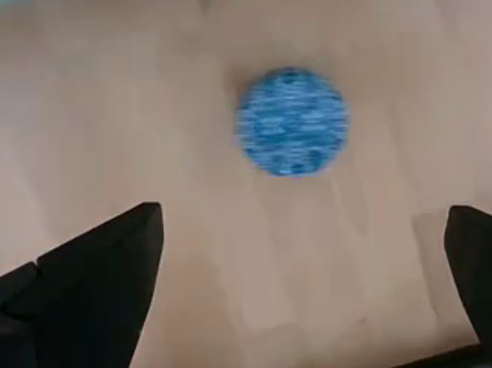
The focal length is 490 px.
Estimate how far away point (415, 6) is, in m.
0.307
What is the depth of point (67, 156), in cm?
31.0
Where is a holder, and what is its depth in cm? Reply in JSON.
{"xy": [289, 121], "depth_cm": 27.6}
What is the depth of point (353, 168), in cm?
32.3
